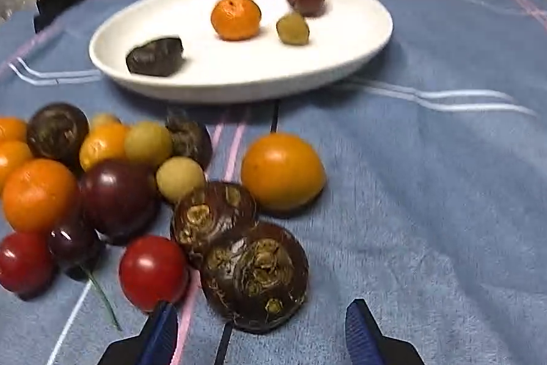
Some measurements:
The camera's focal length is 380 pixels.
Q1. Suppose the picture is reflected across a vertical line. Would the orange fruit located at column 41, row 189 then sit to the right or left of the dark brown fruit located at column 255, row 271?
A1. Right

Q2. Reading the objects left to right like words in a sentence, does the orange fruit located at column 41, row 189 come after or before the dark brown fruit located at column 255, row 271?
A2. Before

